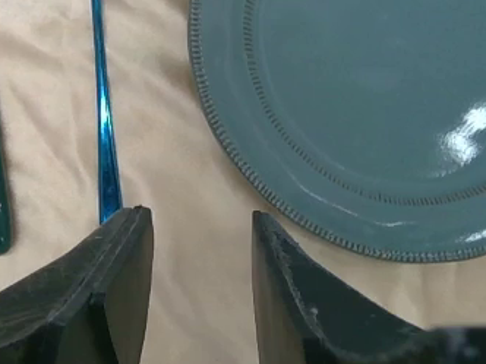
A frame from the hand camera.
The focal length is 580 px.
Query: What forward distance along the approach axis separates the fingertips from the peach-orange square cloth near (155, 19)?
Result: 0.144 m
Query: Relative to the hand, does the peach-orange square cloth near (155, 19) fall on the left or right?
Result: left
